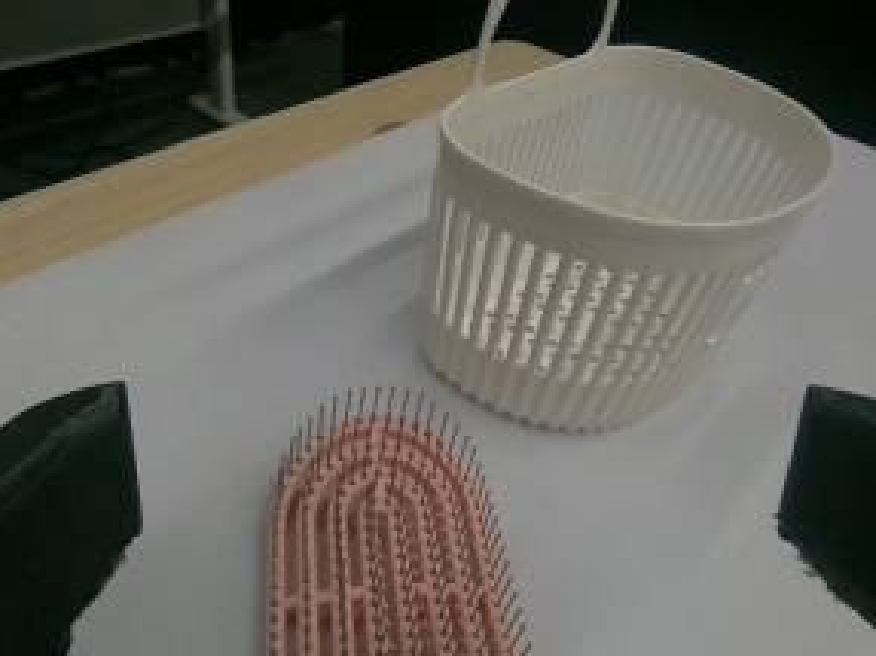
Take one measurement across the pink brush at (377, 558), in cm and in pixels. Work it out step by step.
Physical size ≈ 7.7 cm
Opposite edges: (270, 558), (505, 558)
Apparent size = 505 − 270 = 235 px
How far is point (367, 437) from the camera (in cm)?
22.8
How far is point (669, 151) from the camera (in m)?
0.30
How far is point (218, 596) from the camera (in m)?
0.20
